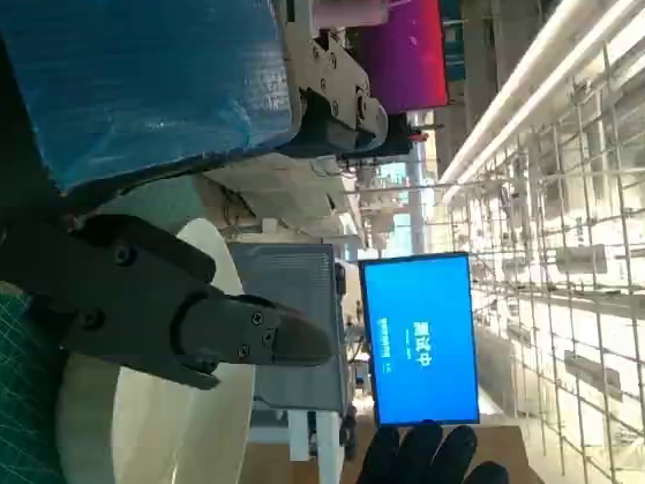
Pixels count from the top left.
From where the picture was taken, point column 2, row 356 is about 0.23 meters away.
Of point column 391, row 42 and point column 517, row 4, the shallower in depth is point column 391, row 42.
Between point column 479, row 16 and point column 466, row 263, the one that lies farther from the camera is point column 479, row 16.
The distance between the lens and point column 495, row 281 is 4.74 meters.
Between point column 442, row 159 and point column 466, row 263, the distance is 3.55 meters.
